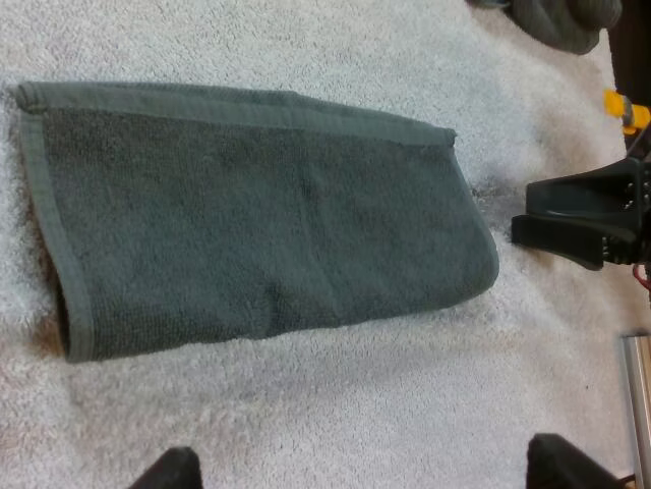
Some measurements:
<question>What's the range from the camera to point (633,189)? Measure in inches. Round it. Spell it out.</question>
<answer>Sixteen inches</answer>
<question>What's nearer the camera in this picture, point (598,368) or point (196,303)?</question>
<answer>Point (196,303)</answer>
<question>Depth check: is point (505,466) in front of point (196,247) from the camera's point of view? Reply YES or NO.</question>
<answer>NO</answer>
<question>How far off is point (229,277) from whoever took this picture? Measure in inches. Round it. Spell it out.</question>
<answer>Twelve inches</answer>
